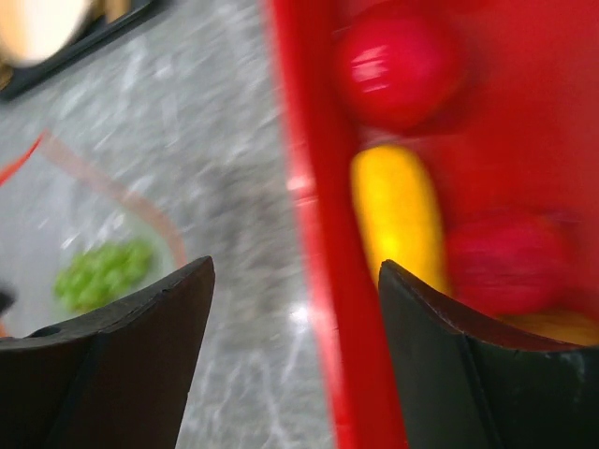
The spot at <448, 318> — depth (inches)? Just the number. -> 3.4
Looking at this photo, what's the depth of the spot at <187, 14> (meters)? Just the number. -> 0.353
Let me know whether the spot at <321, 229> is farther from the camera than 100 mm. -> yes
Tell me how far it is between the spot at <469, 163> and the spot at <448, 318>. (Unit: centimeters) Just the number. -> 20.2
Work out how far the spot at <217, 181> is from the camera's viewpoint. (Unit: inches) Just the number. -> 13.8
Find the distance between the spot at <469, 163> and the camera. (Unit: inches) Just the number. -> 10.2
